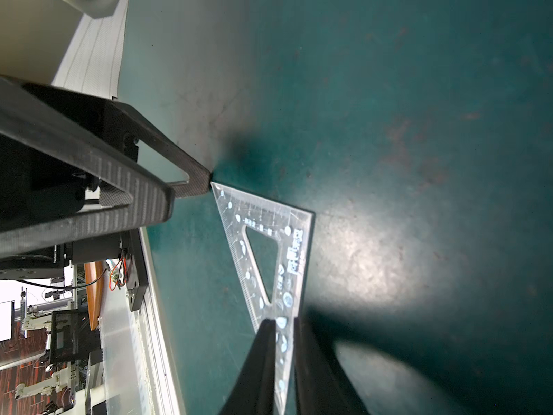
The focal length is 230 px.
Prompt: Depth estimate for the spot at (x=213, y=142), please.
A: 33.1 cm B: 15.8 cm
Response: B

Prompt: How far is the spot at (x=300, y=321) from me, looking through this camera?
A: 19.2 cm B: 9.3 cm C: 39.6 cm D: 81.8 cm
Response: B

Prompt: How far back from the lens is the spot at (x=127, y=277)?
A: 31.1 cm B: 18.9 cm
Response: A

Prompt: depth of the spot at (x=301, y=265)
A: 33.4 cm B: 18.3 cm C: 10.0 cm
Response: C

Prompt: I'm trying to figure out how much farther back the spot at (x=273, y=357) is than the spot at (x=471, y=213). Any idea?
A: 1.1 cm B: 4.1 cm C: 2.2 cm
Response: C

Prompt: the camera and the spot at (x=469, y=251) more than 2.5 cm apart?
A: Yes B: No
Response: A

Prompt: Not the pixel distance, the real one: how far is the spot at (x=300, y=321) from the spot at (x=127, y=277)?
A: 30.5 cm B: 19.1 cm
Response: A

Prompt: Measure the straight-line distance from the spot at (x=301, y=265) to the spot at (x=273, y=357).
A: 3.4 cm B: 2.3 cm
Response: A

